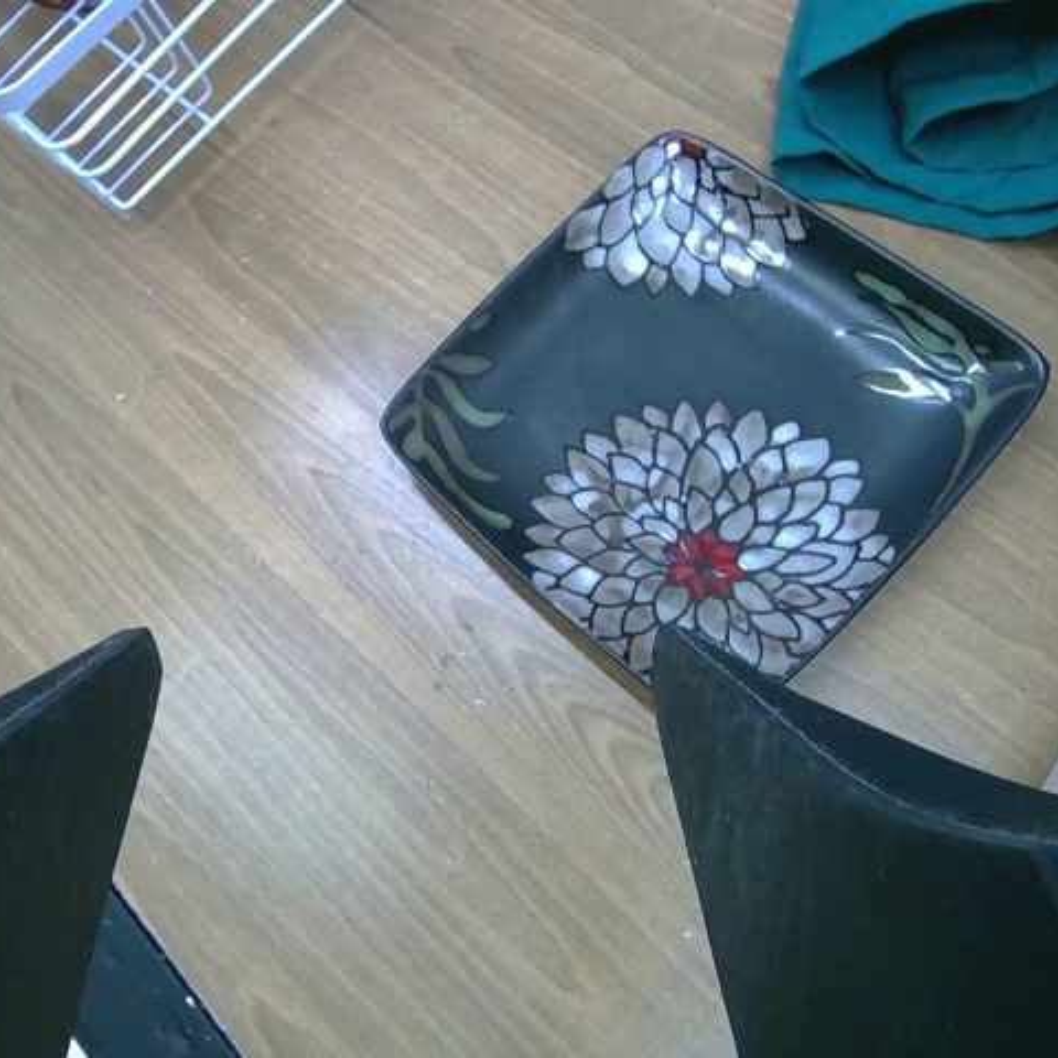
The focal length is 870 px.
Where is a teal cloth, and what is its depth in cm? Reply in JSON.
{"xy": [966, 115], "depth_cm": 36.0}
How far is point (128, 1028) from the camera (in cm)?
34.4
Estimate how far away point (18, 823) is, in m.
0.10
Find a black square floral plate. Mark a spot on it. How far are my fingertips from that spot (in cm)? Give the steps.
Where the fingertips would meet: at (400, 648), depth: about 14.9 cm
Black square floral plate: at (710, 413), depth: about 35.5 cm
Ahead = object depth - fingertip depth = 35.5 - 14.9 = 20.6 cm
Right of the fingertips: about 11.9 cm
Down from the fingertips: about -6.9 cm
Distance = sqrt(ahead^2 + right^2 + down^2) = sqrt(20.6^2 + 11.9^2 + (-6.9)^2) = 24.8 cm
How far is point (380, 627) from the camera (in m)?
0.37
